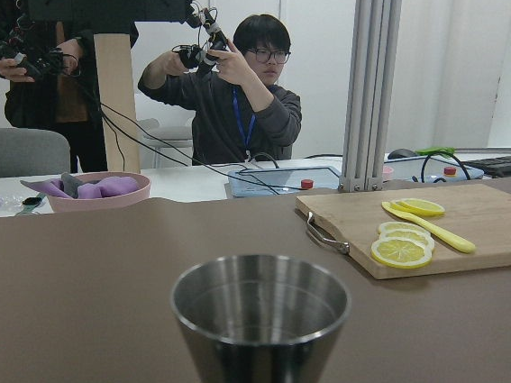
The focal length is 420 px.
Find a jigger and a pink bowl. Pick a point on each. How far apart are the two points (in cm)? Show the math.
Jigger: at (261, 317), depth ≈ 17.6 cm
Pink bowl: at (61, 205), depth ≈ 72.2 cm
Gap in the image plane ≈ 29.9 cm
Depth gap = 72.2 − 17.6 = 54.6 cm
Total distance = √(gap in the image plane² + depth gap²) = √(29.9² + 54.6²) = 62.3 cm
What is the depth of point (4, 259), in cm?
48.3
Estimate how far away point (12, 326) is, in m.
0.36
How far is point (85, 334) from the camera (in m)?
0.35
